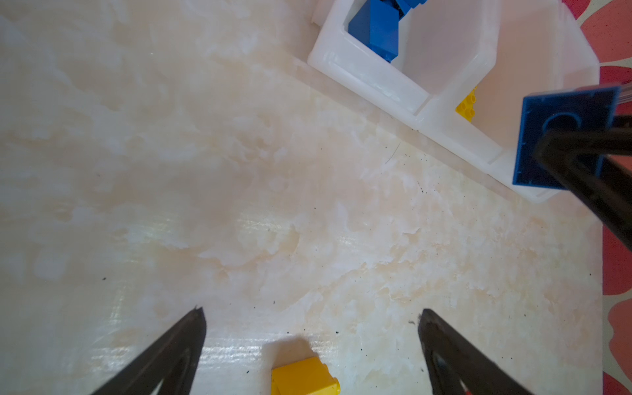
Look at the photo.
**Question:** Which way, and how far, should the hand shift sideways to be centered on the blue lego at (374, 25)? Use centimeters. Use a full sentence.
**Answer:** The arm's lateral step to align the jaws with the blue lego at (374, 25) is 5.4 centimeters to the right.

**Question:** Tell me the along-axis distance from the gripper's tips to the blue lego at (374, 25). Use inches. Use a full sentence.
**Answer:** The gripper's remaining advance to be level with the blue lego at (374, 25) is 6.2 inches.

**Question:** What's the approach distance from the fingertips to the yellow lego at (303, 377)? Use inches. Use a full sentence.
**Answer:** To be level with the yellow lego at (303, 377), the gripper must still advance 1.0 inches.

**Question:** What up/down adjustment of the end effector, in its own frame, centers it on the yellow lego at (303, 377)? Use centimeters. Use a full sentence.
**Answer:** The TCP, moving up or down in gripper coordinates to center on the yellow lego at (303, 377), needs to go 9.6 centimeters down.

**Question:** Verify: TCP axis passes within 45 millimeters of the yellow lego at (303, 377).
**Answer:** Nope.

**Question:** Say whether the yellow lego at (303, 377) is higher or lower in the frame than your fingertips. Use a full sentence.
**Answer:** The yellow lego at (303, 377) is lower in the frame.

